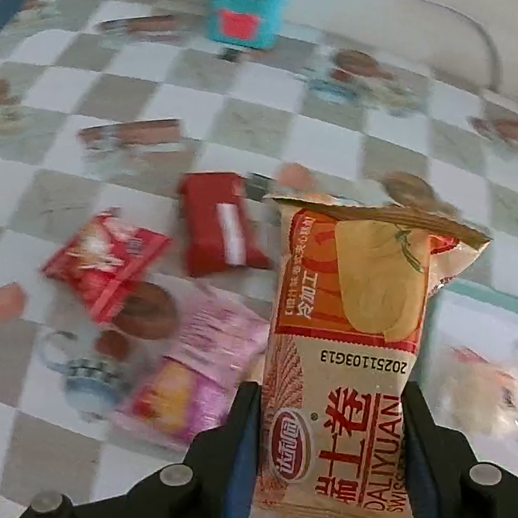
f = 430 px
1. I'd like the distance from the camera to the pink packet at column 200, row 363.
Looks like 24.1cm.
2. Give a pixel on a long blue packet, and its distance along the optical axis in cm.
The camera can't see the long blue packet from here.
3. The orange Swiss-roll packet at column 352, row 363 — depth?
10.1cm, roughly.
